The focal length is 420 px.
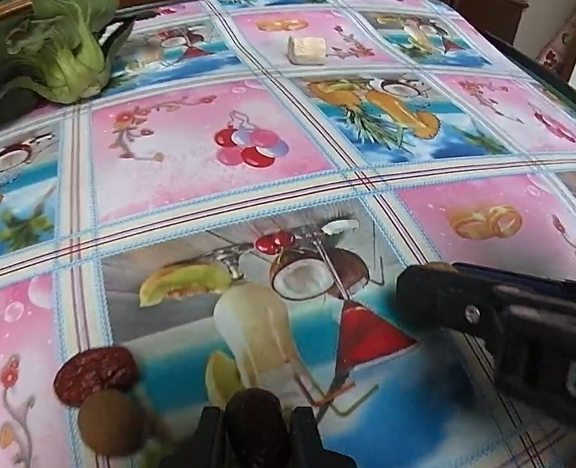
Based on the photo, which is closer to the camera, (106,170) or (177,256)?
(177,256)

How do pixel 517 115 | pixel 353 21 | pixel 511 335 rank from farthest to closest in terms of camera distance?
pixel 353 21 > pixel 517 115 > pixel 511 335

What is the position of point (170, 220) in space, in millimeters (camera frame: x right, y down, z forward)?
(-53, -7, 185)

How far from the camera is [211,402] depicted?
0.127 metres

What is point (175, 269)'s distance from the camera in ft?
0.540

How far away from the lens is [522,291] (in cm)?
9.8

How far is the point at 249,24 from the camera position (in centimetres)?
38.4

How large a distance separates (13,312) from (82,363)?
5.5 centimetres

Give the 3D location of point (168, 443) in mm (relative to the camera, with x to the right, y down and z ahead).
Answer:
(-38, 65, 115)

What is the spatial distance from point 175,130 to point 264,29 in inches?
7.93

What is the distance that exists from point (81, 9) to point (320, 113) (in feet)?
0.616

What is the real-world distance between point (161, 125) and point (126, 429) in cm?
19.2

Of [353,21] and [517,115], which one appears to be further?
[353,21]

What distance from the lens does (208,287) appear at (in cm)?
15.9

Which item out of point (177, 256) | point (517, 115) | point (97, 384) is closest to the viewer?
point (97, 384)

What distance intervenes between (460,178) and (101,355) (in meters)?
0.208

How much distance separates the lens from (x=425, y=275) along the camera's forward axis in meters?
0.136

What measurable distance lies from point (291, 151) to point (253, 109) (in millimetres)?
55

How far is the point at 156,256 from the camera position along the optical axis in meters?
0.169

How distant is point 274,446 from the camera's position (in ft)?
0.347

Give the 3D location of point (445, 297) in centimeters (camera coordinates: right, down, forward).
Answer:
(5.0, 1.8, 12.3)

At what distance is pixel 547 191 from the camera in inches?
9.31

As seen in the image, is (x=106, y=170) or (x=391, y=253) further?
(x=106, y=170)
